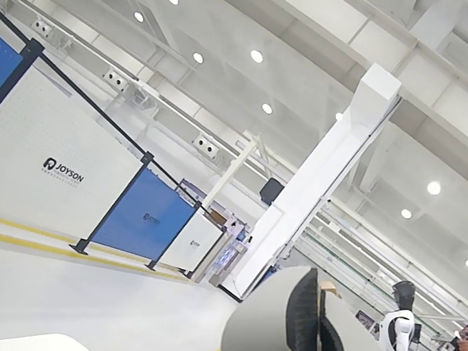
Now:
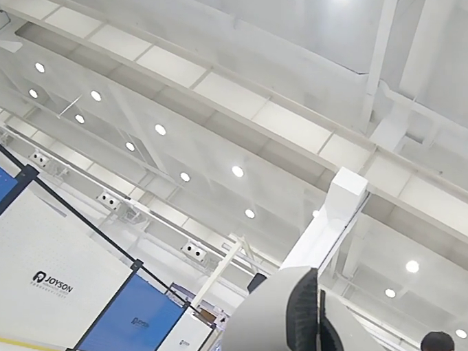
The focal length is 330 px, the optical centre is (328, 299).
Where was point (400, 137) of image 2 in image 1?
[446, 34]
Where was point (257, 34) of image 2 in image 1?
out of view
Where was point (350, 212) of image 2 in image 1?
[376, 119]
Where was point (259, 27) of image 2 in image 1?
out of view
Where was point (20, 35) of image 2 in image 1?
out of view
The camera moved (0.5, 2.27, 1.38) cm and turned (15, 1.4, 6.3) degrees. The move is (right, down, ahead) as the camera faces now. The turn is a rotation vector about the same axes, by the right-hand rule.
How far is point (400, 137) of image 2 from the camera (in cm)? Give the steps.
Same point in image 1: (446, 34)
Lens distortion: too large to triangulate
Estimated depth ~ 487.6 cm
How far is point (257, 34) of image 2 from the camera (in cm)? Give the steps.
Same point in image 1: out of view, so can't triangulate
Estimated depth ~ 495.6 cm
